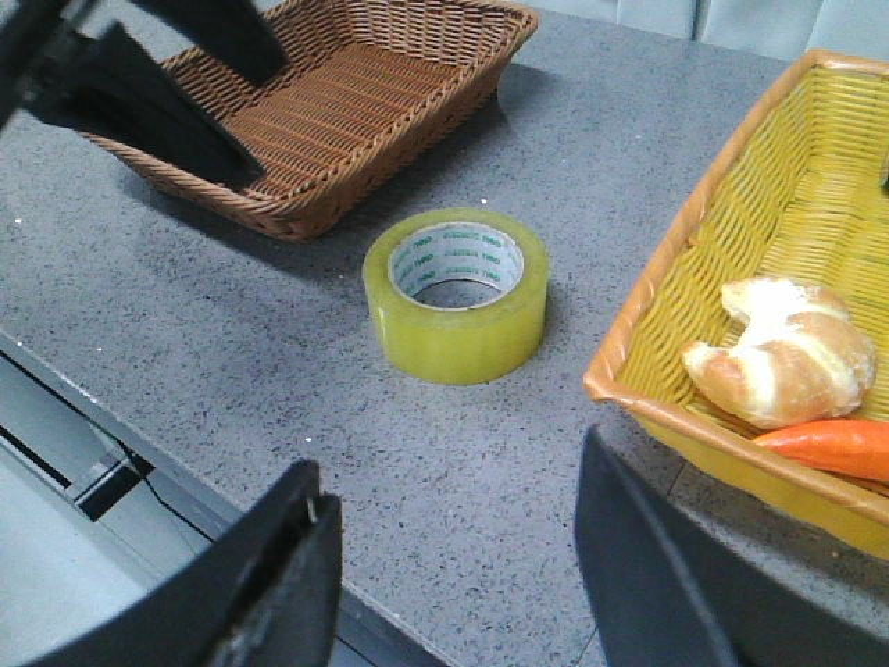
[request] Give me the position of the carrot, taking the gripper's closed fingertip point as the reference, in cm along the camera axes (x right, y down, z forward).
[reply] (17.9, 2.6, 19.9)
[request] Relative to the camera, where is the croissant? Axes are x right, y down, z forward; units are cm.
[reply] (17.1, 2.2, 32.7)
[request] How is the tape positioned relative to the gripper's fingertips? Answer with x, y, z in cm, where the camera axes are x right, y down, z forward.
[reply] (0.5, -1.6, 26.5)
